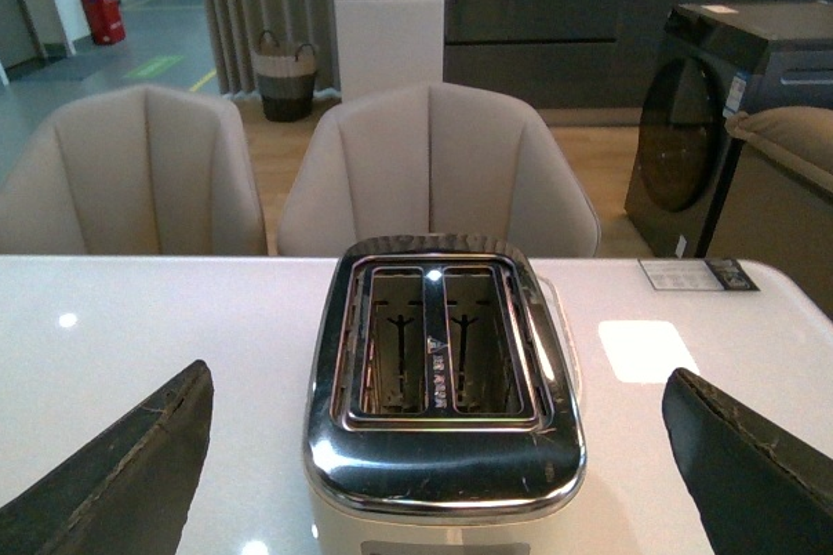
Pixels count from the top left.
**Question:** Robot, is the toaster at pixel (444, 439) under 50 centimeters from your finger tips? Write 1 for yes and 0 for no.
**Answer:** 1

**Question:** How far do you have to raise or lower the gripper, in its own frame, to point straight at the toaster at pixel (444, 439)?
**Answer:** down: 15.4 centimeters

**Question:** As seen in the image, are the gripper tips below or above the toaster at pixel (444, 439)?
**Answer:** above

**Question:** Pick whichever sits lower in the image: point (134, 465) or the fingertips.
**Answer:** point (134, 465)

